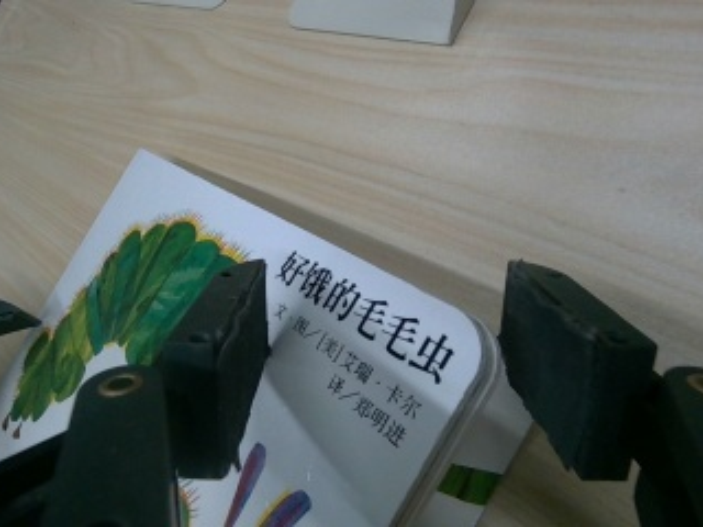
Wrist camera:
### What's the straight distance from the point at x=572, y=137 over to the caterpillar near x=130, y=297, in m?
Somewhere around 0.155 m.

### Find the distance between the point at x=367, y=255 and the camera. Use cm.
It's 15.5 cm away.

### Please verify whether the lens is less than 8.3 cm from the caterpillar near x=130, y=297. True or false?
false

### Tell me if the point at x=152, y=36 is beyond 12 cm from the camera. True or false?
true

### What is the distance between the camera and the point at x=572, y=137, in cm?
Roughly 13.6 cm.

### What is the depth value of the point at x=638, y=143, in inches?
Maybe 5.0 in.

